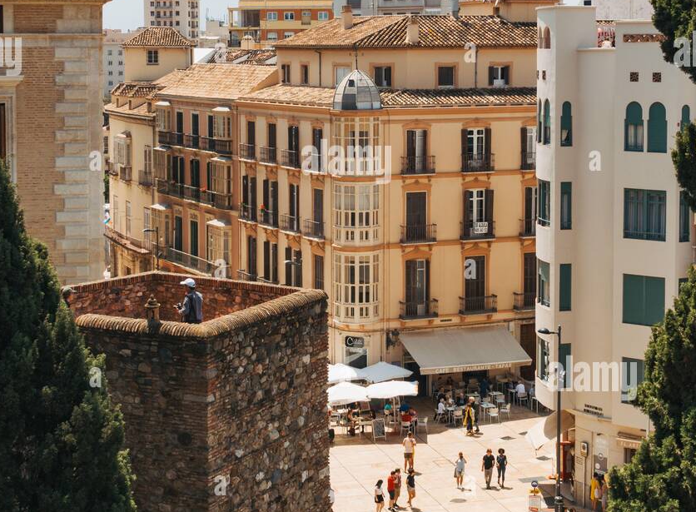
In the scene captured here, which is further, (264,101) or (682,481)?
(264,101)

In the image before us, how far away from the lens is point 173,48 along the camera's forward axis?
79336mm

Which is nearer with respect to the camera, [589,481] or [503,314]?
[589,481]

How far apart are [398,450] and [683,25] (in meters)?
25.7

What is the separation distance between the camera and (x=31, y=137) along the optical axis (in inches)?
907

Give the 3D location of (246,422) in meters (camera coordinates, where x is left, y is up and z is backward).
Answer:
(1.31, -2.14, -18.19)

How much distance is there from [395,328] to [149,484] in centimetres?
3457

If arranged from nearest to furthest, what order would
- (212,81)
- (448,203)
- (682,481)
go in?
(682,481) → (448,203) → (212,81)

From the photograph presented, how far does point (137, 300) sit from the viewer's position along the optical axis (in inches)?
868

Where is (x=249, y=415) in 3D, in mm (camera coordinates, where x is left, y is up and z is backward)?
(1275, -2064, -18250)

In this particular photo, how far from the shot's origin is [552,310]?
37.3 metres

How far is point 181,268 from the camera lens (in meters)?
67.4

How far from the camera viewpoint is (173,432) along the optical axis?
17582 millimetres

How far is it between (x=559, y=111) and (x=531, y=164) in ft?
56.0

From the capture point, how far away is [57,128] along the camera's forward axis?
23148 millimetres

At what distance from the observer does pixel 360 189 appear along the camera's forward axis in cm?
5141

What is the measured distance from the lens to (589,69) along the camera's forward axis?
36.3m

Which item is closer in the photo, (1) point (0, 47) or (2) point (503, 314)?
(1) point (0, 47)

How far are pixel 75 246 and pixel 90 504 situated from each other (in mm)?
7806

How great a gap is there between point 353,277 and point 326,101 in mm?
7106

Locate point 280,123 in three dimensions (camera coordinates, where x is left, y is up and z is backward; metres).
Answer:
(2.74, 5.40, -57.17)

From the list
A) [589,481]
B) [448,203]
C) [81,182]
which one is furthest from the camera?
[448,203]

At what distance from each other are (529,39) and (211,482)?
133ft
